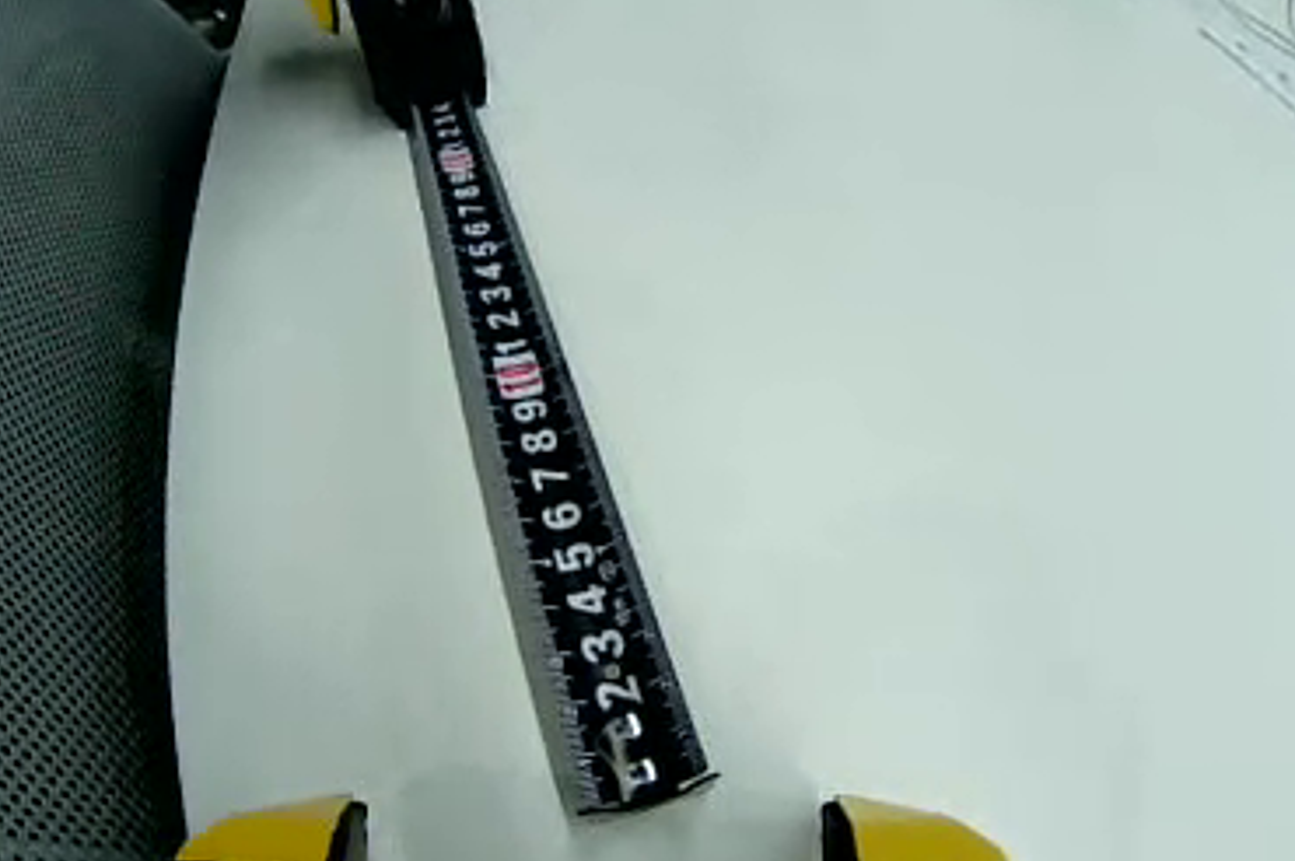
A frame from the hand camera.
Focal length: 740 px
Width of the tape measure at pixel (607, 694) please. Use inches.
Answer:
roughly 1 inch
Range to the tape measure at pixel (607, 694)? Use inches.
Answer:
Depth: 5 inches.
